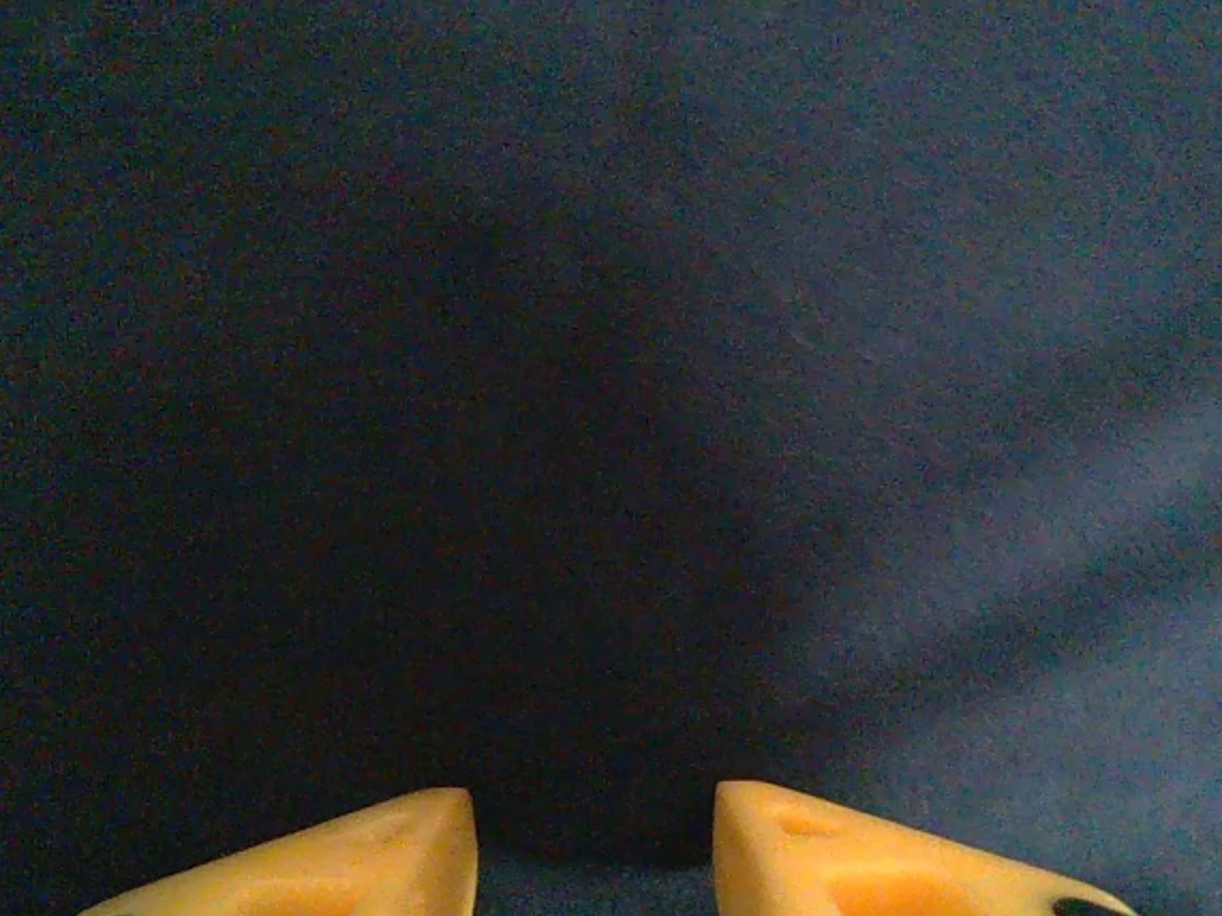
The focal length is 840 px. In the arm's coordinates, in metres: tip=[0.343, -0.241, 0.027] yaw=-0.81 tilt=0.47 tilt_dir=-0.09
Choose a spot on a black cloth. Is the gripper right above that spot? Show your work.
Black cloth: pixel (581, 411)
Spot straight below the gripper: (586, 812)
Offset right in the picture ≈ 0.001 m
Offset up in the picture ≈ 0.046 m
Picture right, in the arm's axes = (cos(yaw), sin(yaw)) = (cos(-0.81), sin(-0.81)) = (0.689, -0.724)
Picture up, in the arm's axes = (-sin(yaw), cos(yaw)) = (0.724, 0.689)
Move = offset right × picture right + offset up × picture up = 0.001 × (0.689, -0.724) + 0.046 × (0.724, 0.689) = (0.034, 0.031) m
New position = tip + move = (0.343, -0.241) + (0.034, 0.031) = (0.377, -0.210) m
Length of the move = √(0.034² + 0.031²) = 0.046 m
Lined up (within 0.02 m)? 0.046 ≥ 0.02, so no
